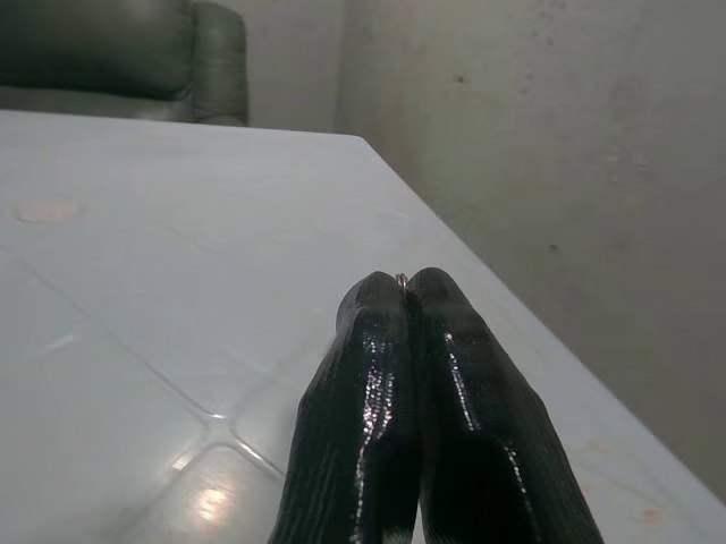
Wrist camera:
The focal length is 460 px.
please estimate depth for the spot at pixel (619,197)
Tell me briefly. Estimated at 571 millimeters.
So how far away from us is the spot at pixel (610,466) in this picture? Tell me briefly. Roughly 234 millimeters from the viewpoint.
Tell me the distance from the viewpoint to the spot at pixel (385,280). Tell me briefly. 99 millimeters or so.
